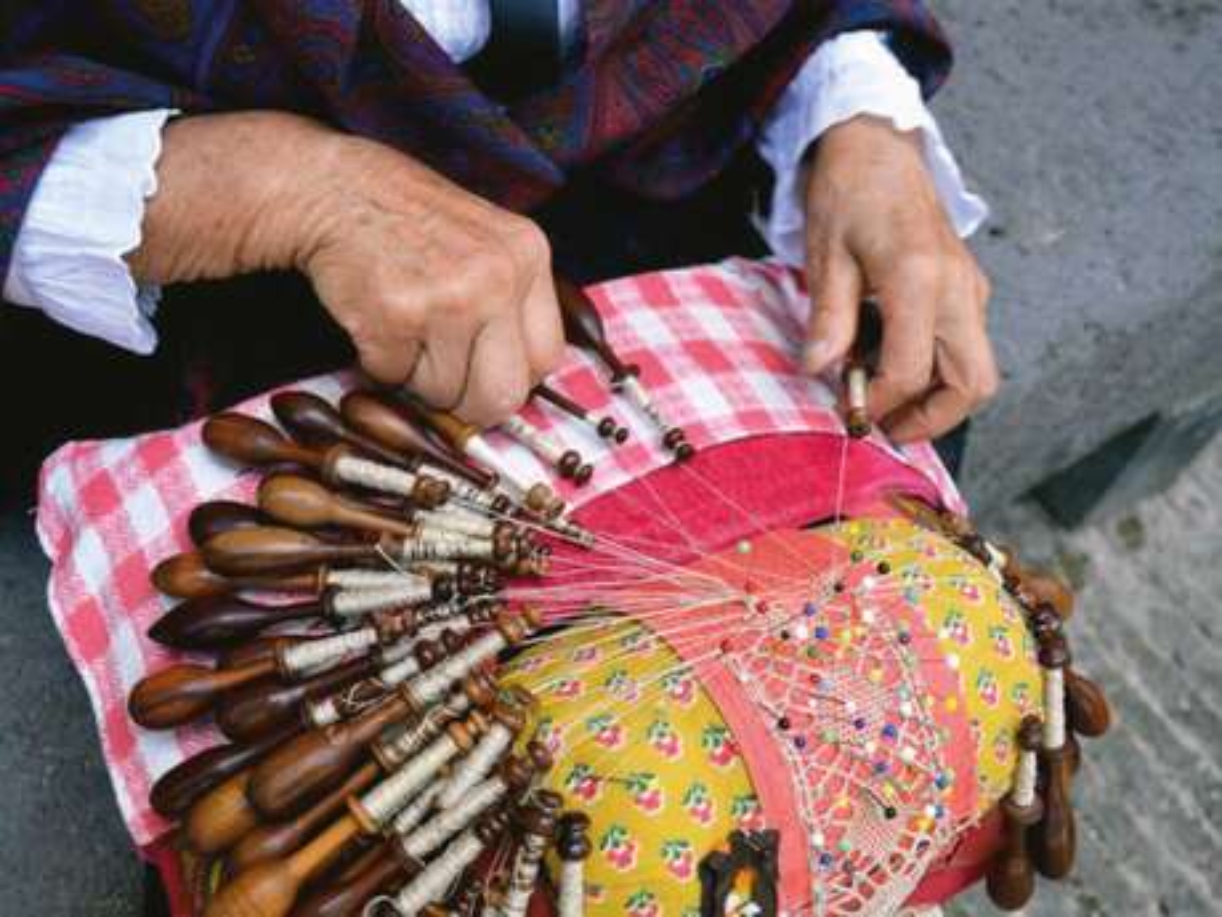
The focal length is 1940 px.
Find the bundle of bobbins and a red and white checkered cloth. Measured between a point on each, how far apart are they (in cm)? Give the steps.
Bundle of bobbins: pixel (357, 668), depth ~ 86.8 cm
Red and white checkered cloth: pixel (166, 477), depth ~ 91.6 cm
Gap across the image ~ 12.9 cm
Depth gap = 91.6 - 86.8 = 4.8 cm
Distance = sqrt(gap across the image**2 + depth gap**2) = sqrt(12.9**2 + 4.8**2) = 13.8 cm
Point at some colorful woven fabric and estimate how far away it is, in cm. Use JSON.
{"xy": [790, 713], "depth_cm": 87.2}
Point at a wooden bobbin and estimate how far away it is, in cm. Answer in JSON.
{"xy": [1055, 769], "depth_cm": 95.5}
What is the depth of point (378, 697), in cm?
86.2
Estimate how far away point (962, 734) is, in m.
0.906
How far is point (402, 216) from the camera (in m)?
0.920
